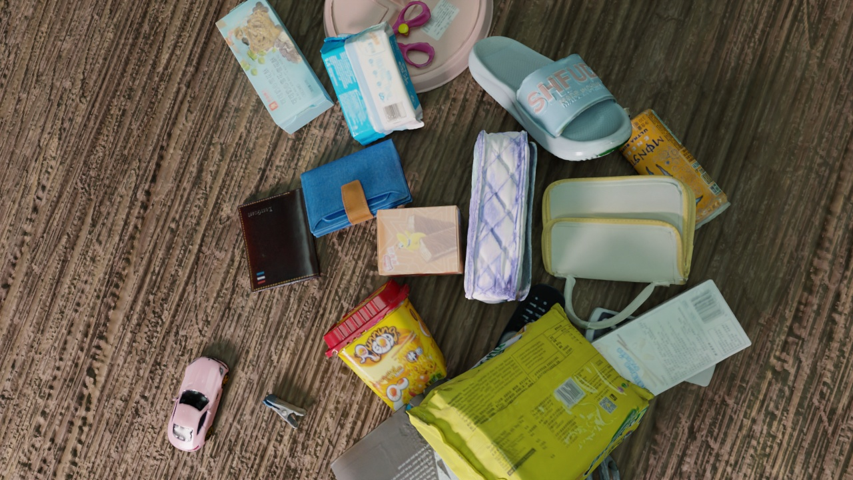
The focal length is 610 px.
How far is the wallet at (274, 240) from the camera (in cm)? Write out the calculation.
Opposite edges: (268, 197), (288, 284)
Real size ≈ 11.7 cm
Size in the image = sqrt((288 - 268)^2 + (284 - 197)^2) = 89 px
Depth = focal length * real size / size in the image = 610 * 11.7 / 89 = 80.2 cm
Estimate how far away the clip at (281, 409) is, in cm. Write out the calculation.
Opposite edges: (263, 399), (299, 421)
Real size ≈ 5.4 cm
Size in the image = sqrt((299 - 263)^2 + (421 - 399)^2) = 42 px
Depth = focal length * real size / size in the image = 610 * 5.4 / 42 = 78.4 cm
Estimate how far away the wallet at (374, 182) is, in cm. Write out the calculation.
Opposite edges: (305, 208), (403, 169)
Real size ≈ 13.3 cm
Size in the image = sqrt((403 - 305)^2 + (208 - 169)^2) = 105 px
Depth = focal length * real size / size in the image = 610 * 13.3 / 105 = 77.3 cm
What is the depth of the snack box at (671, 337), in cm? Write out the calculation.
Opposite edges: (619, 374), (733, 312)
Real size ≈ 14.7 cm
Size in the image = sqrt((733 - 619)^2 + (374 - 312)^2) = 130 px
Depth = focal length * real size / size in the image = 610 * 14.7 / 130 = 69.0 cm
